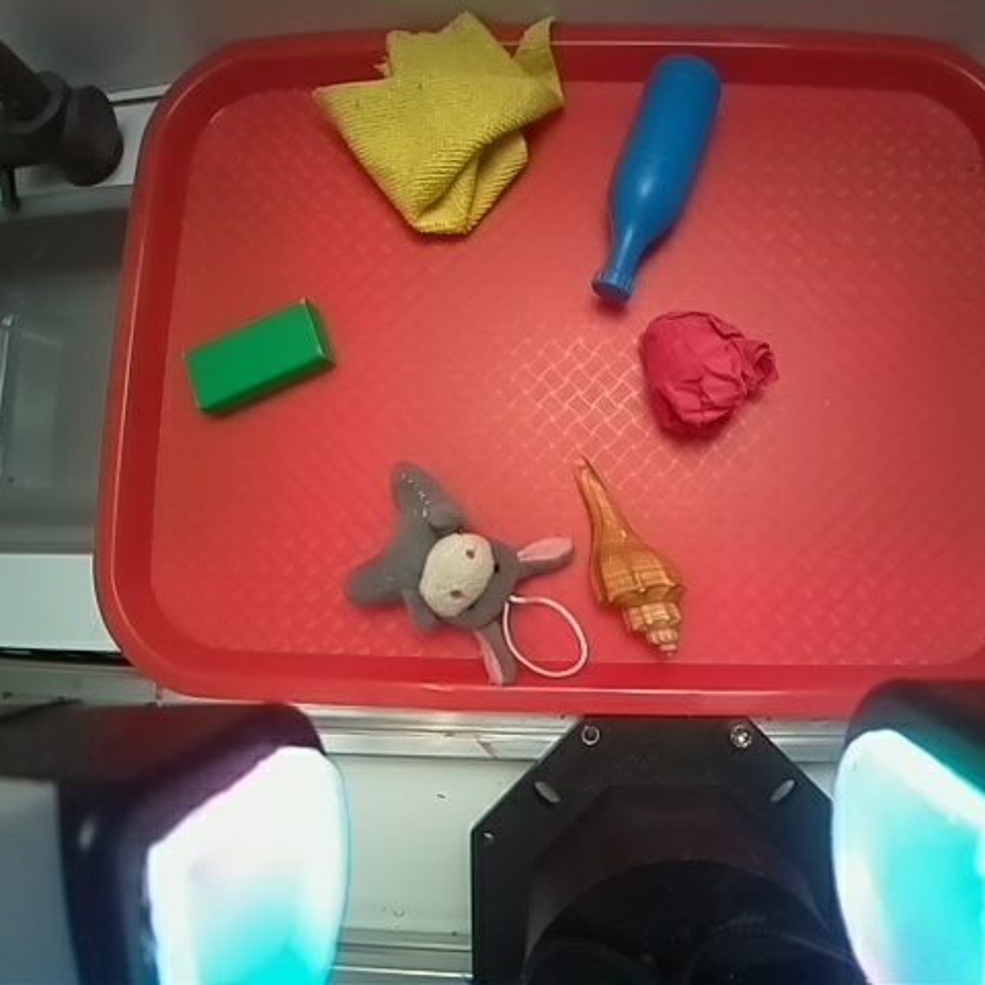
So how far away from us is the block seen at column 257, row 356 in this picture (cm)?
The camera is 29.8 centimetres from the block seen at column 257, row 356.

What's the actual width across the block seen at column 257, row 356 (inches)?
Probably around 1.3 inches.

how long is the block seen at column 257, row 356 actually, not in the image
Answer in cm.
6.7 centimetres end to end.

